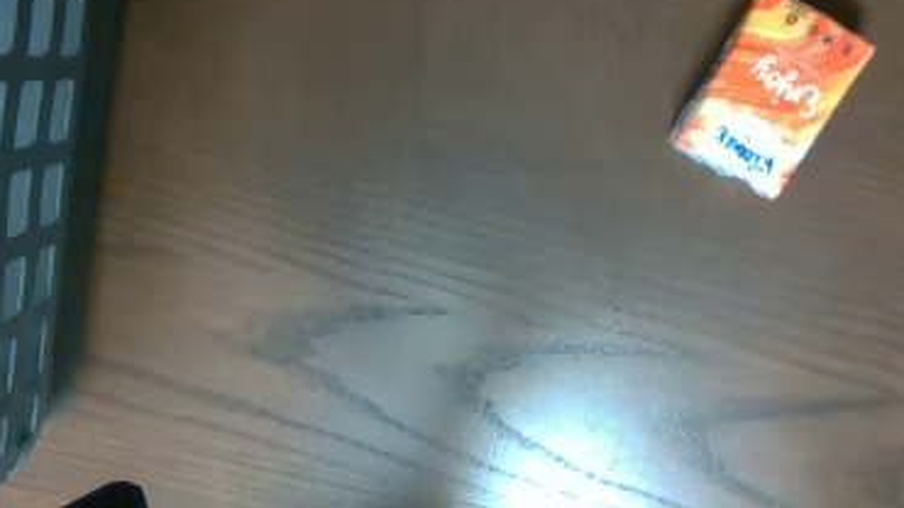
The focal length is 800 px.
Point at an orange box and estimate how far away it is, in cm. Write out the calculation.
Location: (795, 59)
Endpoints: (722, 173), (820, 13)
Apparent size = sqrt((820 - 722)^2 + (173 - 13)^2) = 188 px
Actual size ≈ 7.3 cm
Depth = focal length * actual size / apparent size = 800 * 7.3 / 188 = 31.1 cm
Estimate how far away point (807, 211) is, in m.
0.360
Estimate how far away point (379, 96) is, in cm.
36.8
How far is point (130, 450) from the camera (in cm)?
41.5
